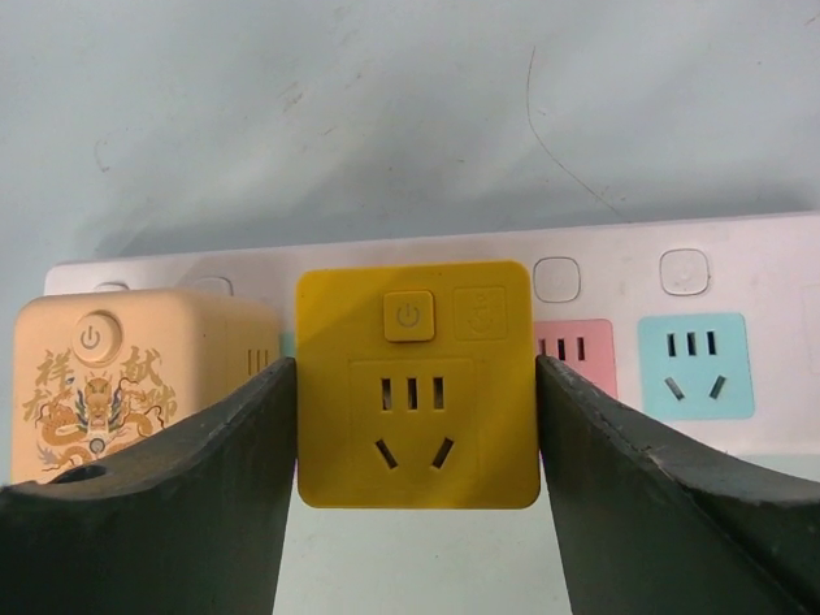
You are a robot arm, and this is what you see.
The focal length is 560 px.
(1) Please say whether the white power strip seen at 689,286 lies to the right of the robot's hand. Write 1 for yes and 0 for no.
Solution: 1
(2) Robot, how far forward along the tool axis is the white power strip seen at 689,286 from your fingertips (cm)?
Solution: Around 4.0 cm forward.
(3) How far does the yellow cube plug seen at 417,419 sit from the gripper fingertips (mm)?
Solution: Around 21 mm, I'd say.
